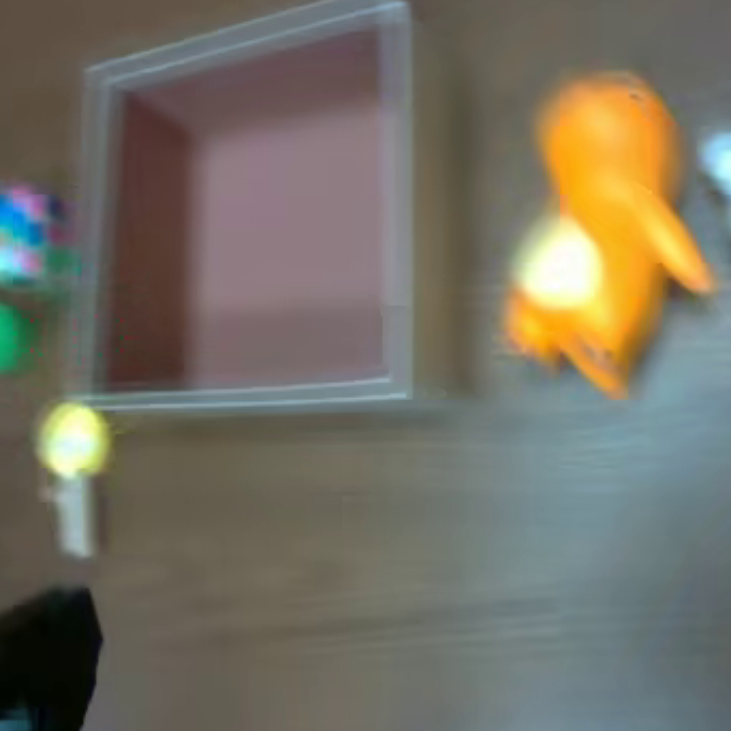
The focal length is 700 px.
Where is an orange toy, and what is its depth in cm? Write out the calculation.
Position in the image: (610, 244)
Endpoints: (594, 384), (644, 85)
Size in the image = sqrt((644 - 594)**2 + (384 - 85)**2) = 303 px
True size ~ 14.0 cm
Distance = focal length * true size / size in the image = 700 * 14.0 / 303 = 32.3 cm
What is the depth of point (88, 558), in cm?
47.6
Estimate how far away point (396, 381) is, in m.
0.33
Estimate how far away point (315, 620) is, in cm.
40.6
